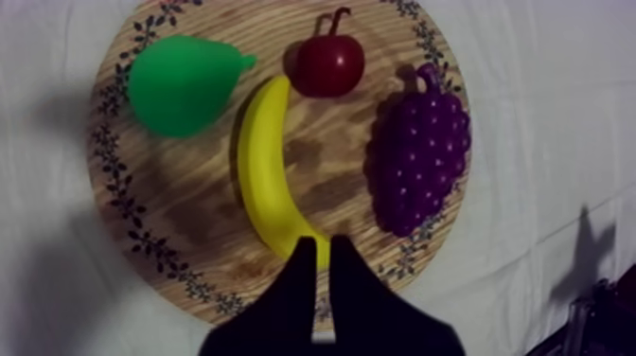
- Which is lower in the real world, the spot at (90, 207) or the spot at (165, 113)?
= spot at (90, 207)
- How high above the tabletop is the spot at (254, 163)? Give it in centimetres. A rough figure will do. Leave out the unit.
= 4
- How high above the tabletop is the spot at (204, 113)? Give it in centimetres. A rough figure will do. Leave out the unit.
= 5
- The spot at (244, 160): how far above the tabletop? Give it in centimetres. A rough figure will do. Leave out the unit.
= 3
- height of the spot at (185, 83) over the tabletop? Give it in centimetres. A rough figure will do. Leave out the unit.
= 6
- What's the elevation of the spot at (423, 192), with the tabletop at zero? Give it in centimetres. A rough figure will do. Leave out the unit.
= 5
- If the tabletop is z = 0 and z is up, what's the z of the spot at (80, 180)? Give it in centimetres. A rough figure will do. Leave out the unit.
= 0
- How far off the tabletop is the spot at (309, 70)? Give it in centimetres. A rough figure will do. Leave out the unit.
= 4
